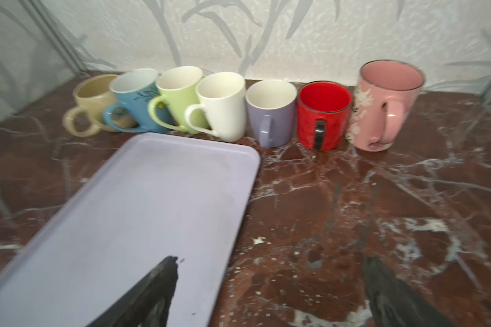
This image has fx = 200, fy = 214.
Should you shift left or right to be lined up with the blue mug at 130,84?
Going by the photo, left.

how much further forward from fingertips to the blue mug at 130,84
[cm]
34.1 cm forward.

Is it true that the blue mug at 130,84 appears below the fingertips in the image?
No.

